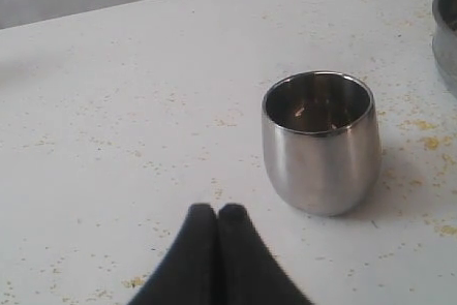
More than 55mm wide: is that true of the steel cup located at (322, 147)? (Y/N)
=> Y
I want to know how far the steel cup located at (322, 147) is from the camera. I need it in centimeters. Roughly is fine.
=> ~28cm
